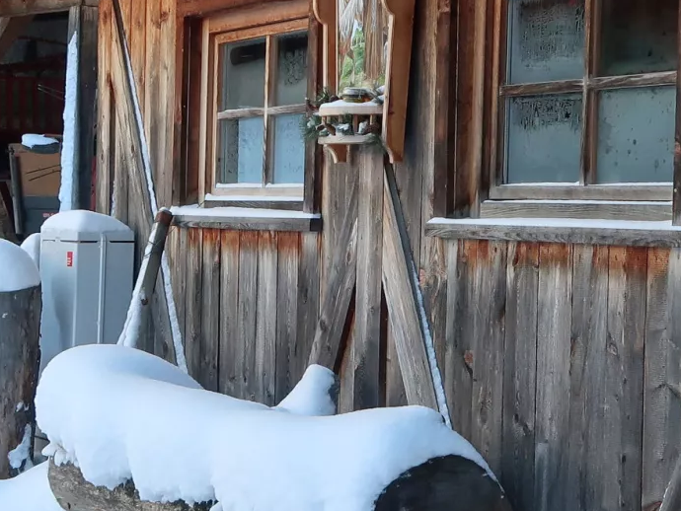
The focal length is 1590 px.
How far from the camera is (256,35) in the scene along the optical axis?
7.21 m

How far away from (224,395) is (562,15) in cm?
227

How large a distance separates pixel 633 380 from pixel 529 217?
755mm

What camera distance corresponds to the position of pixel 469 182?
5542mm

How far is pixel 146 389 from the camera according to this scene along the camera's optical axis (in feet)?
19.6

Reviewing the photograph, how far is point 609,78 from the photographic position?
16.2 feet

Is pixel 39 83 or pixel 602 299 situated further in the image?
pixel 39 83

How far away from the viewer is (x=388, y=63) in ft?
18.6

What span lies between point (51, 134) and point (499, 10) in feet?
42.6

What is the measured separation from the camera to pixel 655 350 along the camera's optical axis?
15.2 feet

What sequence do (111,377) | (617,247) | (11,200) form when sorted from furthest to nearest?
(11,200)
(111,377)
(617,247)

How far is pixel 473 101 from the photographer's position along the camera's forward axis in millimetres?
5493

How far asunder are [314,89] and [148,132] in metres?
1.76

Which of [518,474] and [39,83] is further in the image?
[39,83]

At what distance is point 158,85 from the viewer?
7908 millimetres

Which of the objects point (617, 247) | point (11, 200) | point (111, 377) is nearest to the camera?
point (617, 247)

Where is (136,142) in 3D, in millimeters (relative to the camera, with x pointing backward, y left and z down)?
(-8148, 1042, -579)

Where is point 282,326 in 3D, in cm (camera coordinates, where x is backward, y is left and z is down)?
(-680, 24, 30)

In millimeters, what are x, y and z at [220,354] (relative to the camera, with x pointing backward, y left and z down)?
(-7364, 549, 453)

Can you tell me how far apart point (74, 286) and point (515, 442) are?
3.36 metres

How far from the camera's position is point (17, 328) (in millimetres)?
7666

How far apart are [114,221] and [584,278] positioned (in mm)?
3780

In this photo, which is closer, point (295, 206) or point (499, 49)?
point (499, 49)
